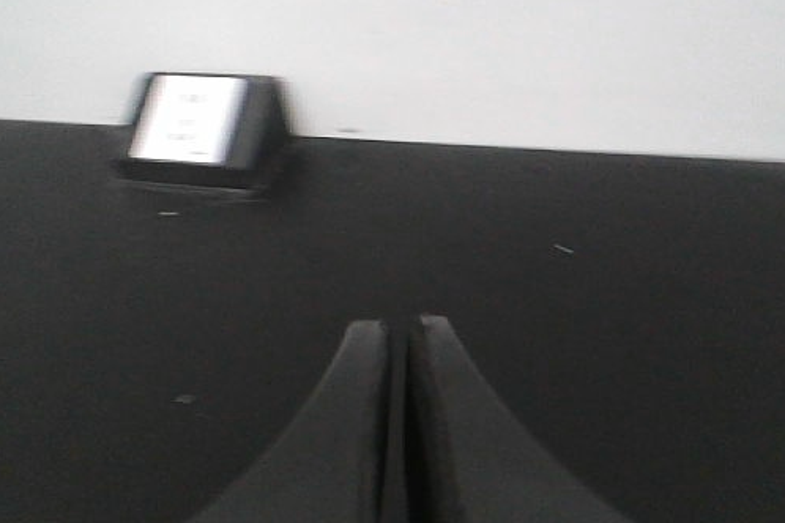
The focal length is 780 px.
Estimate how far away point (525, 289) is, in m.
0.56
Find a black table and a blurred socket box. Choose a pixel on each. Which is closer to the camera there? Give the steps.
Black table: pixel (650, 303), depth ≈ 53.8 cm
Blurred socket box: pixel (196, 126), depth ≈ 72.9 cm
Comparison: 53.8 < 72.9
Answer: black table
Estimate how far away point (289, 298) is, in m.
0.59
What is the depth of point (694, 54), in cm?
60.9
